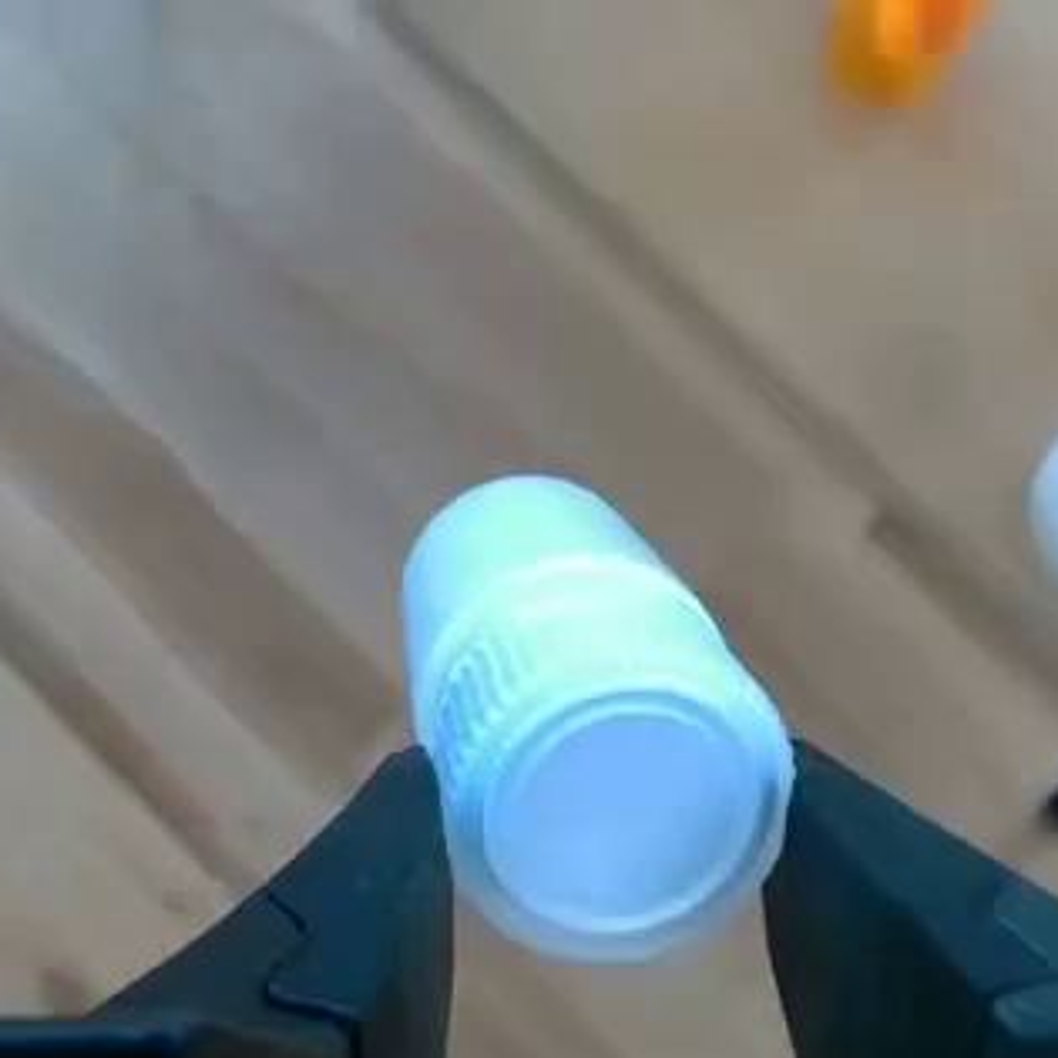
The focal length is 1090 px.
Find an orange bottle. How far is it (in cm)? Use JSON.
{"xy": [881, 52], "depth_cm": 18.5}
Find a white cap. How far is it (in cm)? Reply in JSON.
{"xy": [599, 723], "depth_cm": 9.1}
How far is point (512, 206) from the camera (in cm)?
34.7
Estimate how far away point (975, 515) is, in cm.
19.3
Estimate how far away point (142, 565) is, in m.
0.354
